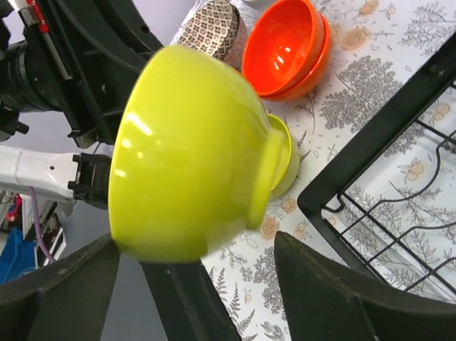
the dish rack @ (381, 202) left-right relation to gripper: right
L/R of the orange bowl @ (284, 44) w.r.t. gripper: right
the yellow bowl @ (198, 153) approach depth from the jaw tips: 0.6 cm
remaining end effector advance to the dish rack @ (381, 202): 11.5 cm
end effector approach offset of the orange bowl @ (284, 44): 32.0 cm
